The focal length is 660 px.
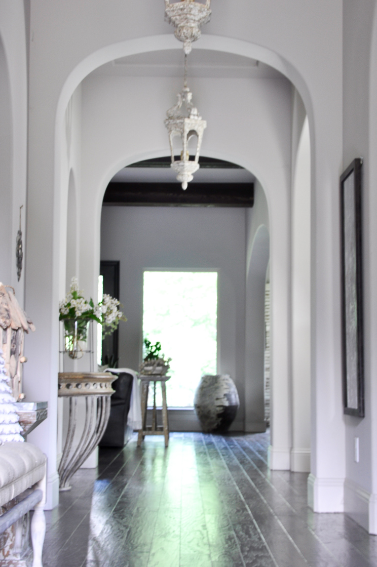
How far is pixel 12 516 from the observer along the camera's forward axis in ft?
7.00

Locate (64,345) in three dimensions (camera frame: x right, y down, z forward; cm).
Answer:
(-96, 47, 509)

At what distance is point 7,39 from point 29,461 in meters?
2.43

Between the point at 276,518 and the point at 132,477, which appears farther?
the point at 132,477

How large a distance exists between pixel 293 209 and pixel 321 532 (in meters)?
3.14

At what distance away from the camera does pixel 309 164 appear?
5894mm

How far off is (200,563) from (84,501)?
1619mm

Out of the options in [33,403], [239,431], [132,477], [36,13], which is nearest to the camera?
[33,403]

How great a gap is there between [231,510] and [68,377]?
1.42m

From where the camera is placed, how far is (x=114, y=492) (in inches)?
185

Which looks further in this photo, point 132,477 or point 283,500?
point 132,477

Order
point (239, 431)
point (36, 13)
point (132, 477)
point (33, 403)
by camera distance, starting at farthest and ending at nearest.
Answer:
1. point (239, 431)
2. point (132, 477)
3. point (36, 13)
4. point (33, 403)

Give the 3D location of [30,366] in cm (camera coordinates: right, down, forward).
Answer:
(-98, 52, 411)

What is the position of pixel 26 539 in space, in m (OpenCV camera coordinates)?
(-0.67, 1.06, 2.73)

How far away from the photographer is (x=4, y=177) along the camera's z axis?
3.74 m

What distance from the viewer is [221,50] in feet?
15.0

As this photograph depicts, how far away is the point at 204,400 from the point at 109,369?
237 cm

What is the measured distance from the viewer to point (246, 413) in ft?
31.9

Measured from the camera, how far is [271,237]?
20.4 ft

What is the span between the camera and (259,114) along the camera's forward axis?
19.9ft

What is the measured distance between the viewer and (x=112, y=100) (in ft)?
19.8

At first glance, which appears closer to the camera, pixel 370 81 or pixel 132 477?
pixel 370 81

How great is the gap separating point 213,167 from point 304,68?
399 cm
